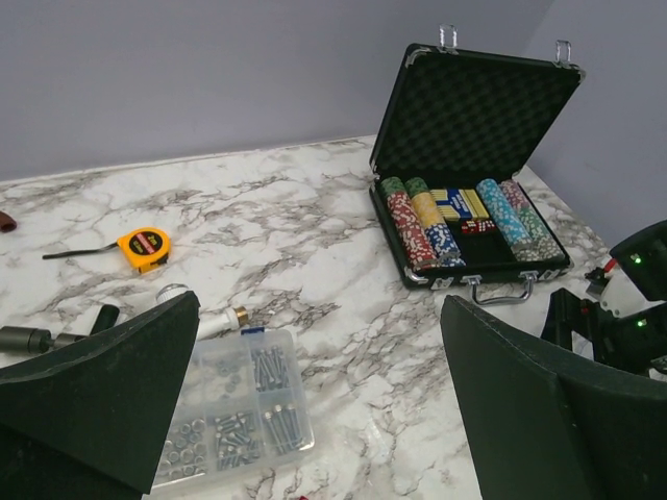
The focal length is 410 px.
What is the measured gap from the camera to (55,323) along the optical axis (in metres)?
0.454

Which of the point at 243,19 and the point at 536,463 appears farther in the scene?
the point at 243,19

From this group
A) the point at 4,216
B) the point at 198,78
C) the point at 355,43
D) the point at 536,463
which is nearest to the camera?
the point at 536,463

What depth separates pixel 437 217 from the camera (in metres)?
0.634

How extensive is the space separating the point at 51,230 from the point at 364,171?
486 mm

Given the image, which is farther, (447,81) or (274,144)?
(274,144)

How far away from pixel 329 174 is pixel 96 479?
0.653m

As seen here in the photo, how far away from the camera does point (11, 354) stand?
42.2 cm

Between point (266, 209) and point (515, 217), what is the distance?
410 millimetres

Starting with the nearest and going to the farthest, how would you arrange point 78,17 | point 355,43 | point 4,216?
1. point 78,17
2. point 4,216
3. point 355,43

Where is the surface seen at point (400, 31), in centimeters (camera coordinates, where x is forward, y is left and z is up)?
(66.2, -10.5, 36.5)

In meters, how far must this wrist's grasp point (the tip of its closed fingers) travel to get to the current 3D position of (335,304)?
0.404

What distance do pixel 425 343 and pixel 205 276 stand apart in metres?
0.303

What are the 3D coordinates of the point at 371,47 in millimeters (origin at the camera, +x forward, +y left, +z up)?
(661, -58, 338)

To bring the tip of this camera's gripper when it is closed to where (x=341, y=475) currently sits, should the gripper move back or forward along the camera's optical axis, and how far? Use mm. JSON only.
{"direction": "forward", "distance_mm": 272}

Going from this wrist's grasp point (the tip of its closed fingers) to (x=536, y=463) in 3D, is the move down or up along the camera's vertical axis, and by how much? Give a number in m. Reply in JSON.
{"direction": "down", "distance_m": 0.023}

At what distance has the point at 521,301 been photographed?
623 millimetres

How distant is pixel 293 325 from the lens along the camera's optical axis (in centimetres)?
51.7

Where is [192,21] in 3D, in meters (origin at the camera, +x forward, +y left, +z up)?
(0.511, 0.182, 0.296)

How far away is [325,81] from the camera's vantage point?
2.212 ft

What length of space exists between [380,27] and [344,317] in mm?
457

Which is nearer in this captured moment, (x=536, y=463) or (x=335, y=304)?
(x=536, y=463)

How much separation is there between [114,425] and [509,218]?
68.0 centimetres

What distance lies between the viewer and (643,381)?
0.073m

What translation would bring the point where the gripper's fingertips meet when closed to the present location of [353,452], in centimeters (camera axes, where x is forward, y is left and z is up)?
(28.9, -2.5, -19.4)

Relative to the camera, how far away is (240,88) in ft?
2.014

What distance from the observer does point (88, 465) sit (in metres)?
0.085
